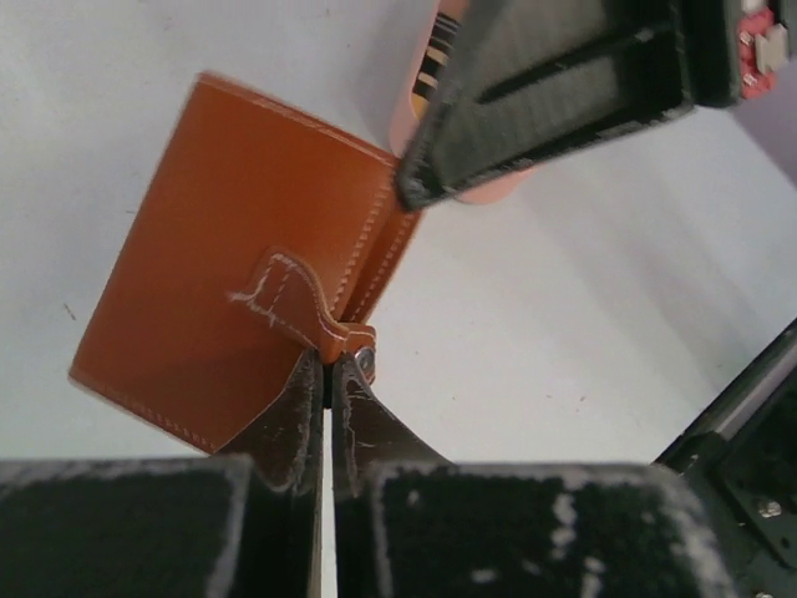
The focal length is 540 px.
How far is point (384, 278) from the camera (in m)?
0.162
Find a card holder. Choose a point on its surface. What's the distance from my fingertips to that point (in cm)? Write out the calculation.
Where the fingertips would meet: at (329, 365), depth ≈ 14.9 cm
Card holder: at (272, 229), depth ≈ 15.6 cm
Forward = object depth − fingertip depth = 15.6 − 14.9 = 0.7 cm
Right of the fingertips ≈ -1.7 cm
Down from the fingertips ≈ -3.9 cm
Total distance = √(forward² + right² + down²) = √(0.7² + (-1.7)² + (-3.9)²) = 4.3 cm
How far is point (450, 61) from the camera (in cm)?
15.2
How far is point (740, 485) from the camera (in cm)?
33.1
